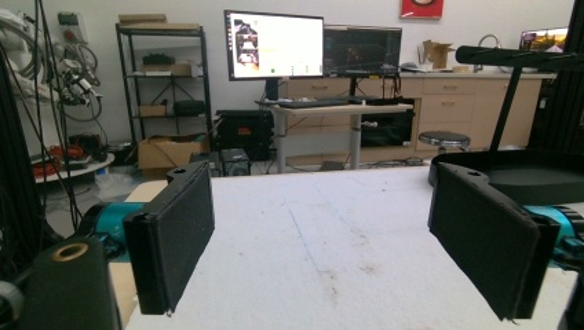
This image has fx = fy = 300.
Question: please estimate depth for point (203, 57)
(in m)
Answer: 2.820 m

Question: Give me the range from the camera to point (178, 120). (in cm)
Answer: 304.5 cm

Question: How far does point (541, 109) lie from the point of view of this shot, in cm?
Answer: 299.8 cm

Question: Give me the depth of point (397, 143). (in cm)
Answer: 299.7 cm

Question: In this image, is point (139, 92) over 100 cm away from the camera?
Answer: Yes

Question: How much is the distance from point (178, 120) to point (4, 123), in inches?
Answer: 88.1 in

